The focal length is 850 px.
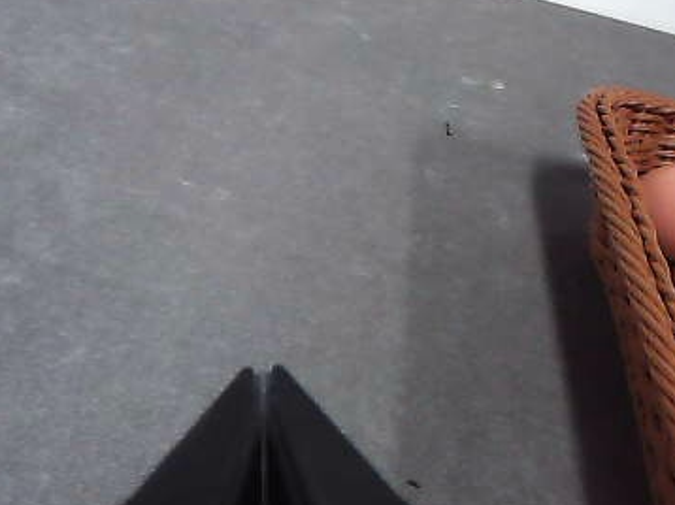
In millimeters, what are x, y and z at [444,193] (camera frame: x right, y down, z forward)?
(52, -29, 423)

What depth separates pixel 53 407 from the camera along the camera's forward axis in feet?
0.857

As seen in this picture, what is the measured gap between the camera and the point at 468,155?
1.511 ft

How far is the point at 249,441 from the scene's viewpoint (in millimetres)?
103

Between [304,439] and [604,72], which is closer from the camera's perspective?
[304,439]

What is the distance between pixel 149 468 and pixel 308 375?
69mm

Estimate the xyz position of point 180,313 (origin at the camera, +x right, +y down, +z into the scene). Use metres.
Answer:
(-0.057, 0.022, 0.309)

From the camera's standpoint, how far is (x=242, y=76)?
18.60 inches

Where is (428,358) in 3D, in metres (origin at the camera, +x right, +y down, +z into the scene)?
(0.033, 0.039, 0.325)

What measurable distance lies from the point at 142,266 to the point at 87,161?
7.4cm

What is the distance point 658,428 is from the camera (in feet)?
0.829

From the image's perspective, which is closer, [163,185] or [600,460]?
[600,460]

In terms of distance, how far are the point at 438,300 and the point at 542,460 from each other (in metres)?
0.079

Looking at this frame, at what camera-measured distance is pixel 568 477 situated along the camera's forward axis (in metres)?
0.296

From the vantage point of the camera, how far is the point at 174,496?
3.43 inches

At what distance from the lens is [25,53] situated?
432 mm

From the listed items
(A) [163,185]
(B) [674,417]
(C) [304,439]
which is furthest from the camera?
(A) [163,185]

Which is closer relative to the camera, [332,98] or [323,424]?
[323,424]

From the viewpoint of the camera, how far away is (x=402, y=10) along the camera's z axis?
621 millimetres

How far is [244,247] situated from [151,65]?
0.160 metres

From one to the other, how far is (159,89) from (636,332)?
0.872 ft

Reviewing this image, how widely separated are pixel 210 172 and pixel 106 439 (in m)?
0.160

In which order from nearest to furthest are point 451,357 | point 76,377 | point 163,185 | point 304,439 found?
point 304,439, point 76,377, point 451,357, point 163,185
